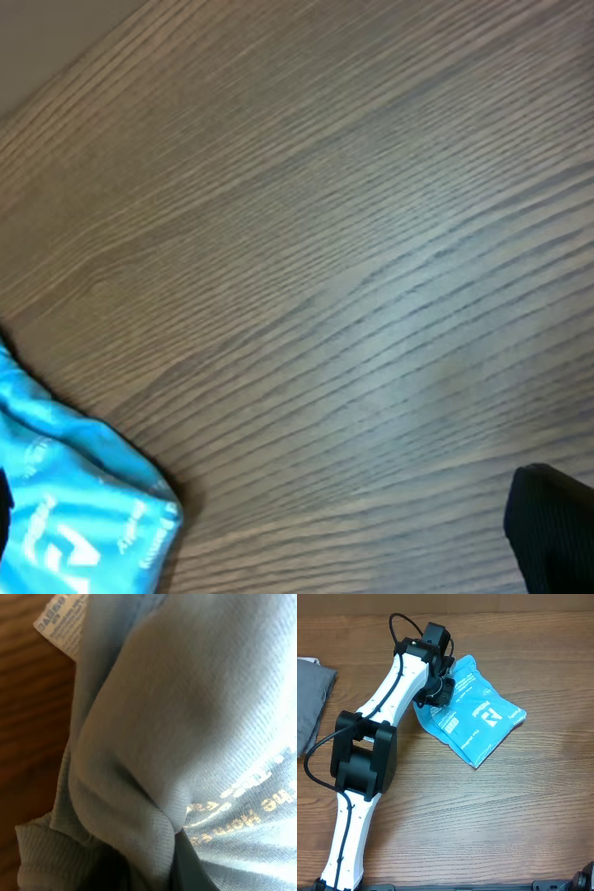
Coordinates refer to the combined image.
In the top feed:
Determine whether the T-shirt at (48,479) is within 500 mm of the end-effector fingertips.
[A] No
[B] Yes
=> [B]
